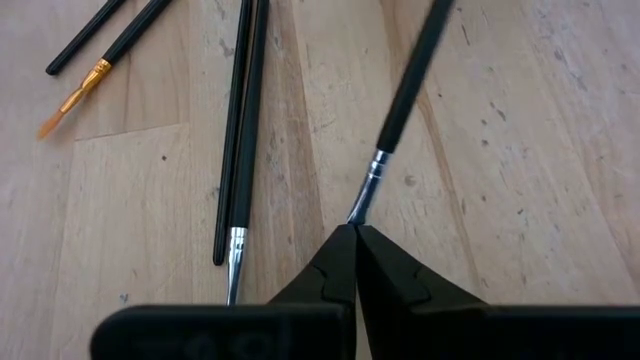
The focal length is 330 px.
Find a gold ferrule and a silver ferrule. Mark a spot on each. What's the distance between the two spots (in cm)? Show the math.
Gold ferrule: pixel (101, 69), depth ≈ 11.4 cm
Silver ferrule: pixel (356, 219), depth ≈ 10.0 cm
Difference across the image ≈ 10.3 cm
Depth difference = 11.4 − 10.0 = 1.4 cm
Straight-line distance = √(difference across the image² + depth difference²) = √(10.3² + 1.4²) = 10.4 cm
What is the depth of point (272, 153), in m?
0.108
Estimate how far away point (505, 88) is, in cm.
11.5
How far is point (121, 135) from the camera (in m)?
0.110
